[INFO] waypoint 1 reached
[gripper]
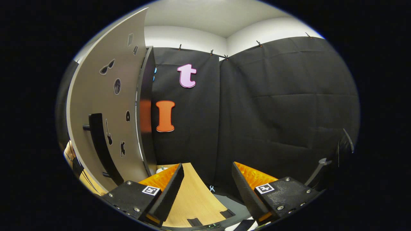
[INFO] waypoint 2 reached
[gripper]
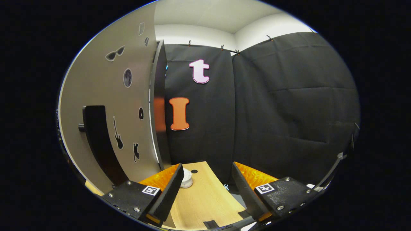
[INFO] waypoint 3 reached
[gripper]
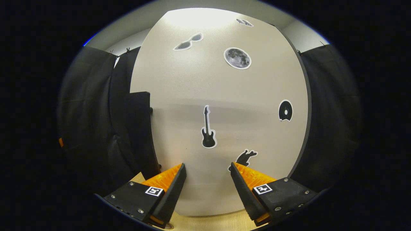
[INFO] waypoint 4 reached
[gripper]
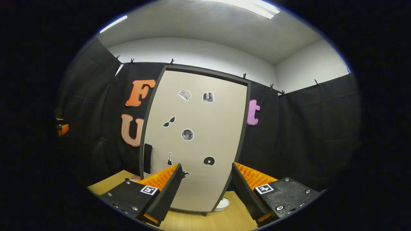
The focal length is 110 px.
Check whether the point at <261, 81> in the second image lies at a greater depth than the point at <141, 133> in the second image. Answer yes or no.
yes
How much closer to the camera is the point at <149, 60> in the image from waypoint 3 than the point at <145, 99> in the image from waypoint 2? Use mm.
153mm
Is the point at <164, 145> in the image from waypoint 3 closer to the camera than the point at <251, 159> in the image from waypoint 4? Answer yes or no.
yes
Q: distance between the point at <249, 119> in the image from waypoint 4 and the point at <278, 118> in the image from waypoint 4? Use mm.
372mm
